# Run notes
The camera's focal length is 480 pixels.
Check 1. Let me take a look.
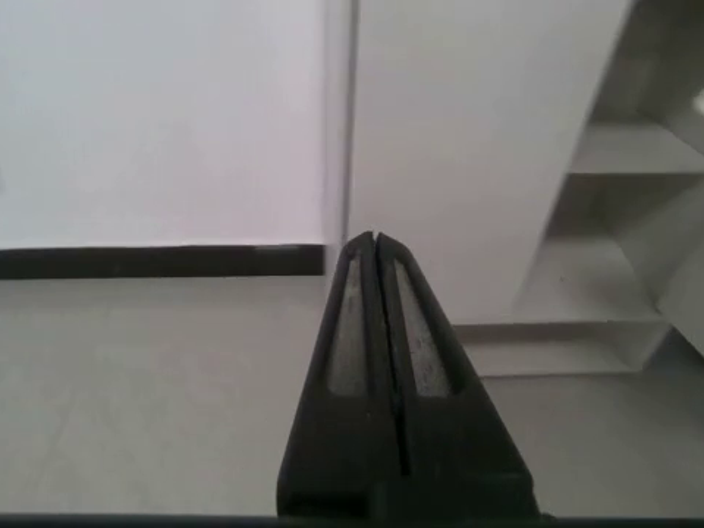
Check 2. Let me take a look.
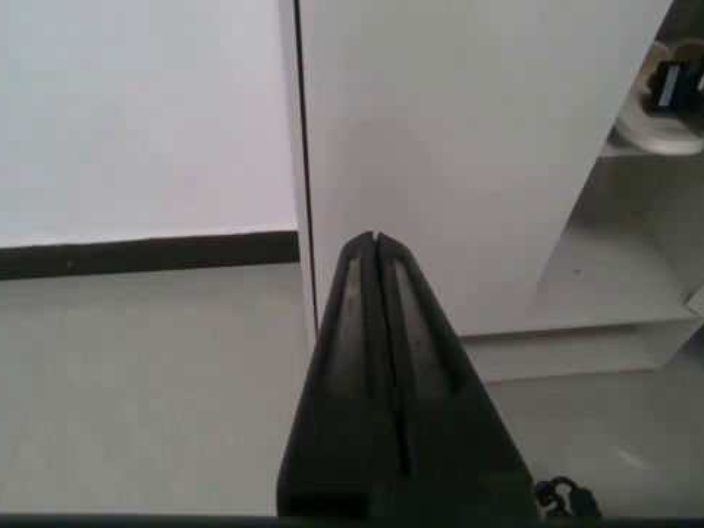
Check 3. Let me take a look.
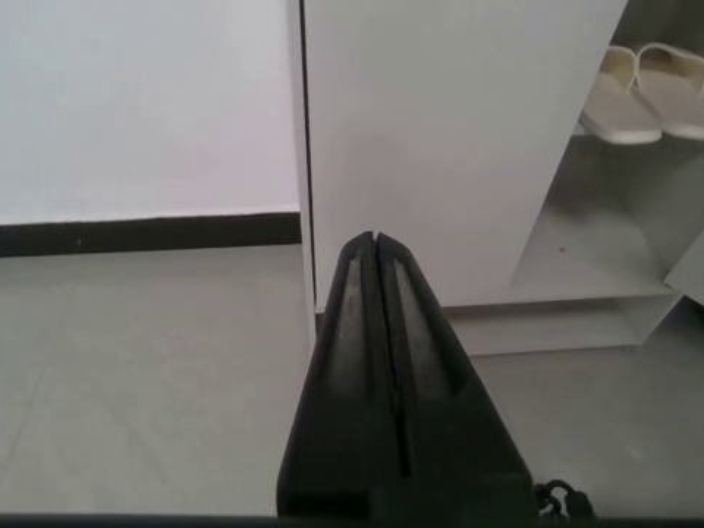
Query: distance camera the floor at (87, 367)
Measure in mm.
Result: Approximately 632 millimetres.
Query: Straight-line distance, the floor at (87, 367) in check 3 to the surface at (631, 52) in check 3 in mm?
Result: That's roughly 761 millimetres.
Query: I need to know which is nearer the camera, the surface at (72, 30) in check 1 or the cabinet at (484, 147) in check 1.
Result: The cabinet at (484, 147) in check 1 is closer.
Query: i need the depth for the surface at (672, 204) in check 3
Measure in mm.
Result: Looks like 596 millimetres.
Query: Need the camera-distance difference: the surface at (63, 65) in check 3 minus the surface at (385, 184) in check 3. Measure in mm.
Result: 131 millimetres more distance.
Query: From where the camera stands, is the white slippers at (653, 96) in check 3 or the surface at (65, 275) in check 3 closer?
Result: The white slippers at (653, 96) in check 3 is nearer.
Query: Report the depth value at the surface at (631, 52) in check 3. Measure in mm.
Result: The depth is 504 millimetres.
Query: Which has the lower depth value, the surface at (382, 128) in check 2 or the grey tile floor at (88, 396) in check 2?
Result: The surface at (382, 128) in check 2 sits closer.
